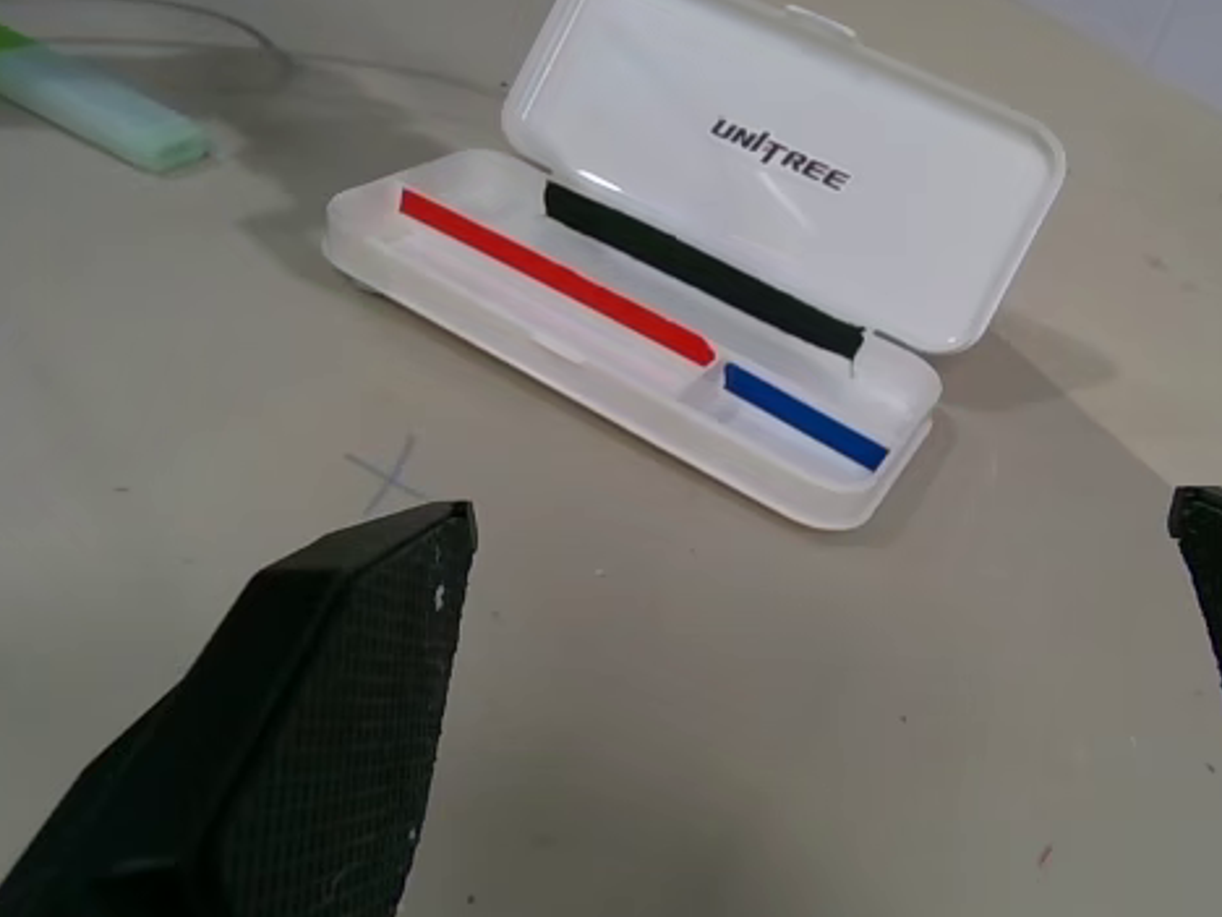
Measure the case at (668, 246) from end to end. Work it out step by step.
Physical size ~ 13.8 cm
Edges: (583, 403), (799, 9)
Size in pixels = sqrt((799 - 583)**2 + (403 - 9)**2) = 449 px
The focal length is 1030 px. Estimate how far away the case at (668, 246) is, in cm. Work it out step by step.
Depth = focal length * physical size / size in pixels = 1030 * 13.8 / 449 = 31.7 cm
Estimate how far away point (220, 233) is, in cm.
32.9
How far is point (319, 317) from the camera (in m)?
0.31
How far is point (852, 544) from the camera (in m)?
0.28
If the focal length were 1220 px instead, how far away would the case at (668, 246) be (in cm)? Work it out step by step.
Depth = focal length * physical size / size in pixels = 1220 * 13.8 / 449 = 37.5 cm
